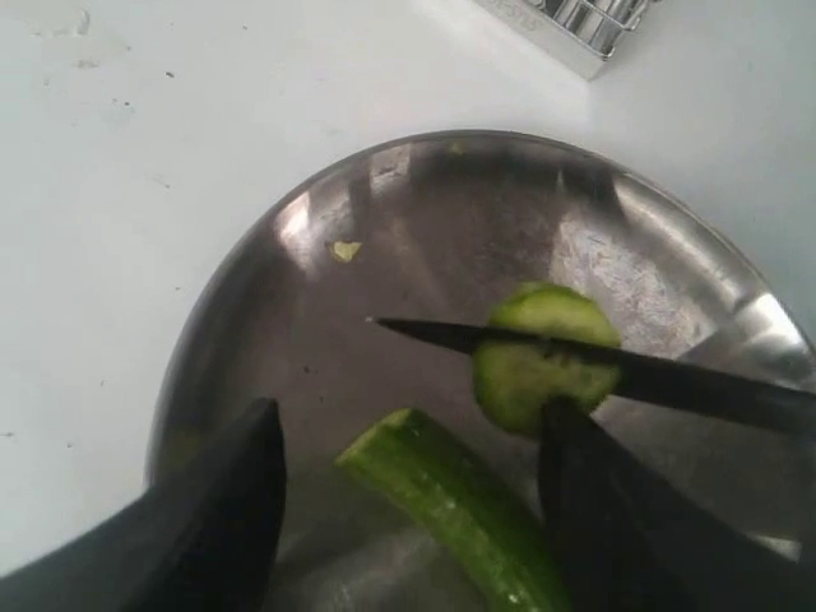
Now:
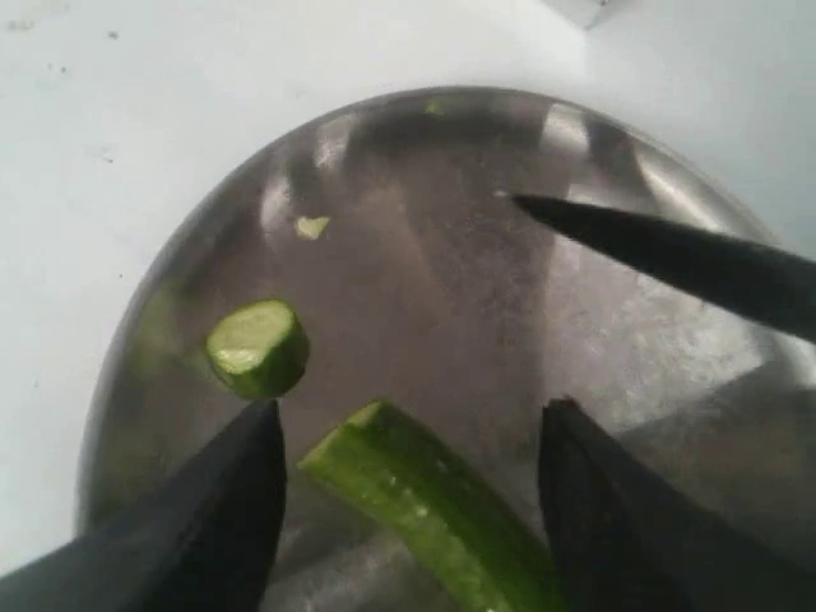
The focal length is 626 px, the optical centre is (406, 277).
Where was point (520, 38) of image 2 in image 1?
[528, 86]
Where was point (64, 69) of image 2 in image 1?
[128, 106]
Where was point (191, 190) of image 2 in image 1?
[240, 216]
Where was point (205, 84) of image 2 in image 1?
[252, 122]
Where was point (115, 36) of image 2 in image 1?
[171, 74]
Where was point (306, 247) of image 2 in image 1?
[341, 269]
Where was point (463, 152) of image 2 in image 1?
[479, 187]
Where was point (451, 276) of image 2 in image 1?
[469, 298]
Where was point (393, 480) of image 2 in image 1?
[424, 475]
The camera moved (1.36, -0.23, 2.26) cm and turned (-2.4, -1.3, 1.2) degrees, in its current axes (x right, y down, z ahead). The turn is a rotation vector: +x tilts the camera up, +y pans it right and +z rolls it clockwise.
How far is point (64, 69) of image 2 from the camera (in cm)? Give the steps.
Same point in image 1: (128, 106)
Lens distortion: small
Without the rotation = (128, 106) rotated by (2.4, 1.3, -1.2) degrees = (138, 85)
Disparity in x = 138 - 64 = 74 px
Pixels from centre = 138 - 406 = -268 px
Depth = (focal length · move right - pixels from centre · move ahead) / disparity = (626 · 1.36 - (-268) · 2.26) / 74 = (851.36 - (-605.68)) / 74 = 1457.04 / 74 = 19.7 cm
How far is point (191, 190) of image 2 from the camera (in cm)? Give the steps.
Same point in image 1: (240, 216)
Lens distortion: small
Without the rotation = (240, 216) rotated by (2.4, 1.3, -1.2) degrees = (253, 193)
Disparity in x = 253 - 191 = 62 px
Pixels from centre = 253 - 406 = -153 px
Depth = (focal length · move right - pixels from centre · move ahead) / disparity = (626 · 1.36 - (-153) · 2.26) / 62 = (851.36 - (-345.78)) / 62 = 1197.14 / 62 = 19.3 cm
